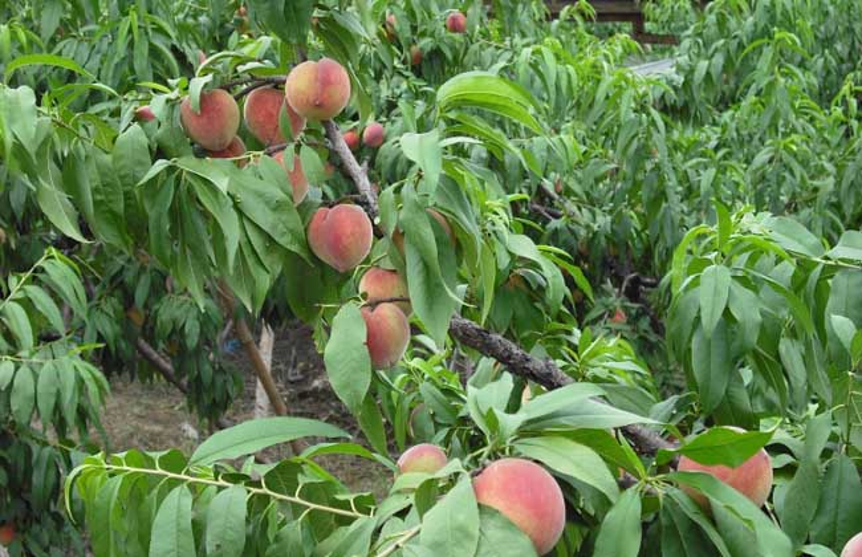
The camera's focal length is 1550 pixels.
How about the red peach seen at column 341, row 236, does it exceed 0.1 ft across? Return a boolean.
True
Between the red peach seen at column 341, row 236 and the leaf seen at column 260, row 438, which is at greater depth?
The red peach
